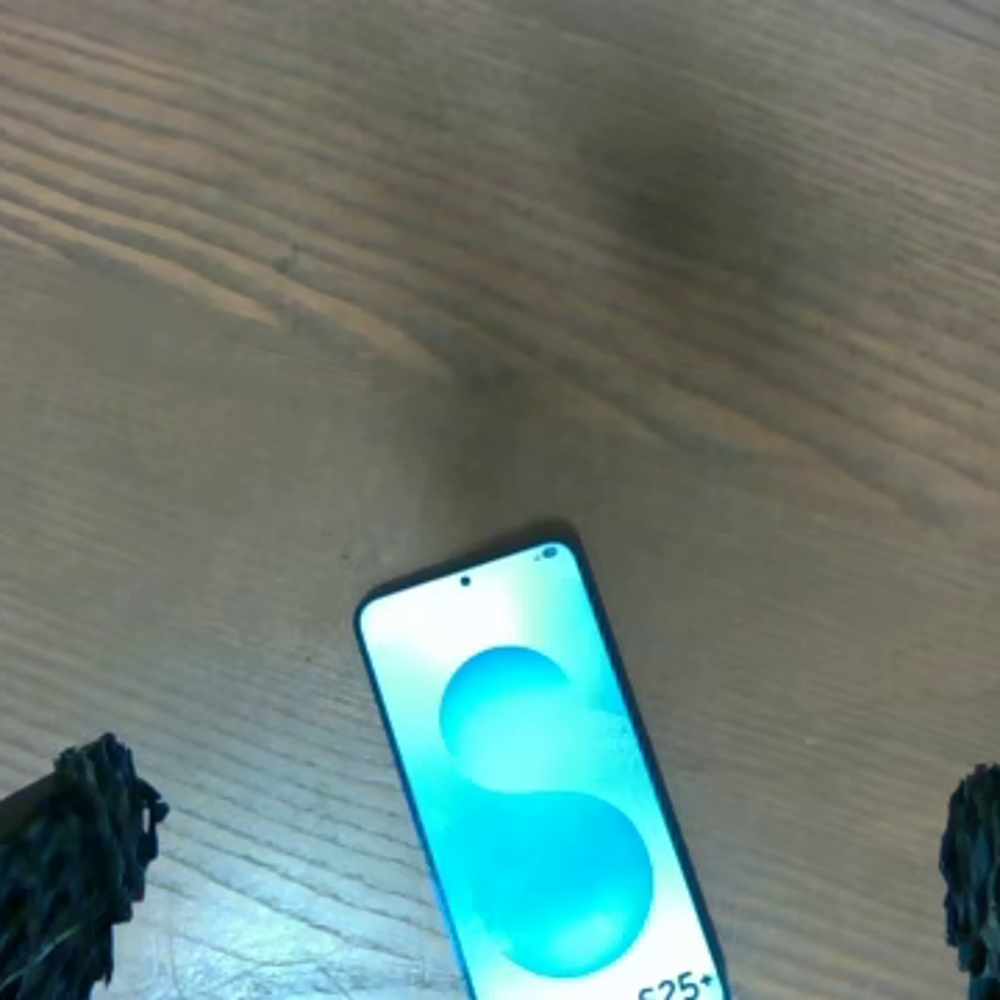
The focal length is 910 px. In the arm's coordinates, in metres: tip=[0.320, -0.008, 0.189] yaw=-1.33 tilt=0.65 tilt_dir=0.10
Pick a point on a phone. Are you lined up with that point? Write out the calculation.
Phone: at (568, 887)
Spot straight below the gripper: (477, 724)
Offset right in the picture ≈ 0.028 m
Offset up in the picture ≈ -0.049 m
Picture right, in the arm's axes = (cos(yaw), sin(yaw)) = (cos(-1.33), sin(-1.33)) = (0.238, -0.971)
Picture up, in the arm's axes = (-sin(yaw), cos(yaw)) = (0.971, 0.238)
Move = offset right × picture right + offset up × picture up = 0.028 × (0.238, -0.971) + (-0.049) × (0.971, 0.238) = (-0.041, -0.039) m
Goal = tip + move = (0.320, -0.008) + (-0.041, -0.039) = (0.279, -0.047) m
Length of the move = √((-0.041)² + (-0.039)²) = 0.057 m
Lined up (within 0.02 m)? 0.057 ≥ 0.02, so no
